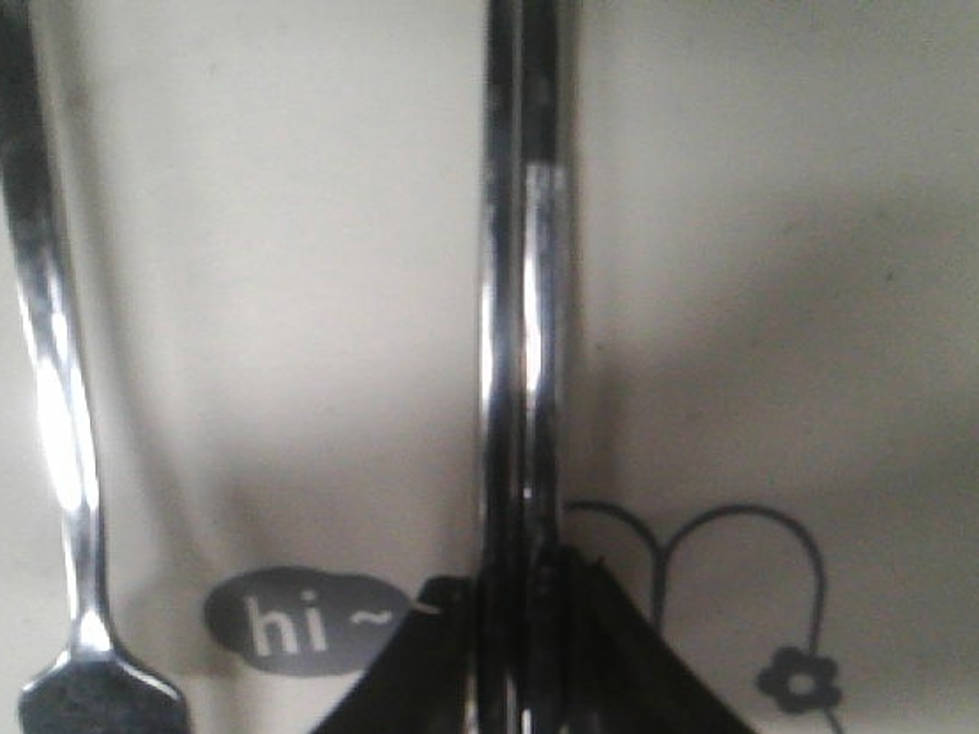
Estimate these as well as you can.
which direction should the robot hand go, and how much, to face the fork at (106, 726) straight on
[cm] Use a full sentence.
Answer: Depth aside, aligning with the fork at (106, 726) needs a move of 5.6 cm to the left and 1.0 cm down.
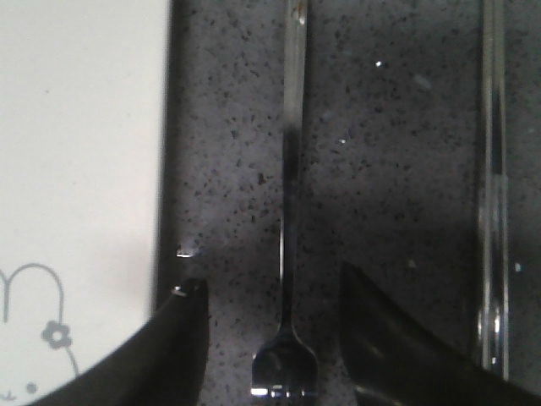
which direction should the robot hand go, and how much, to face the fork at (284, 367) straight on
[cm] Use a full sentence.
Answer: Depth aside, aligning with the fork at (284, 367) needs a move of 0.3 cm to the right and 4.5 cm down.
